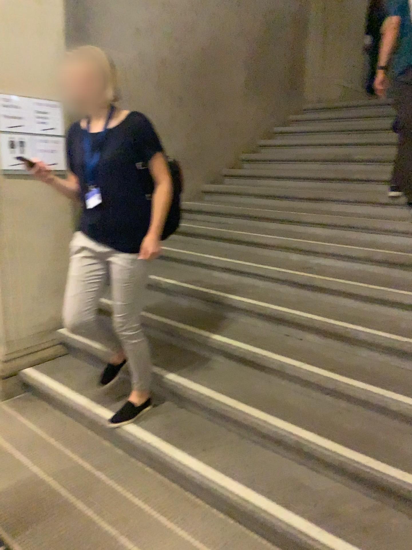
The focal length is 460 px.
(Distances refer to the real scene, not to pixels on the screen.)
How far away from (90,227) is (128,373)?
1074 millimetres

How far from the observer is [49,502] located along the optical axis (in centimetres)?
199

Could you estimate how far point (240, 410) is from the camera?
225cm

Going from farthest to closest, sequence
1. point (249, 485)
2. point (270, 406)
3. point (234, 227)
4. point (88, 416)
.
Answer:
point (234, 227), point (88, 416), point (270, 406), point (249, 485)

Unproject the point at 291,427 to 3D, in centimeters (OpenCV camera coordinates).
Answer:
(39, 71, 204)

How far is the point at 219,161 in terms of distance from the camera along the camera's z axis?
4602 mm

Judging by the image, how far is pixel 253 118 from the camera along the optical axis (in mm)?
4895

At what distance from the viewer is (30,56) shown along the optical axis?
106 inches

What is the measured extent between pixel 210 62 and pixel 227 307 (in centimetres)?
256

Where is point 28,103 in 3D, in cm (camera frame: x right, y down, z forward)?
(-108, -101, 276)

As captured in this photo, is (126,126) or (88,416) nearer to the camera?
(126,126)

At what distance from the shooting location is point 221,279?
3.34 metres

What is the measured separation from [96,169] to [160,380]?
1260 mm

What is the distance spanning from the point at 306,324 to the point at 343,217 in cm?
120

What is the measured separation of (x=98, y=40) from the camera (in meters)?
3.45

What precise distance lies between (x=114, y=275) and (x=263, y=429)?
1.03 m

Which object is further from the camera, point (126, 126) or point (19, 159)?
point (19, 159)

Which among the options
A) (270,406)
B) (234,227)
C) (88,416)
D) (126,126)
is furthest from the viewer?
(234,227)

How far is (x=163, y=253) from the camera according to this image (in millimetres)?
3824

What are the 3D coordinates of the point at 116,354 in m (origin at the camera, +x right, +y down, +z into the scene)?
(-0.53, 0.51, 2.71)

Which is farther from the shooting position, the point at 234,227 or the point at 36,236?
the point at 234,227

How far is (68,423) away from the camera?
2.59m

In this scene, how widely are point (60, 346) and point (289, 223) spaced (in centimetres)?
199
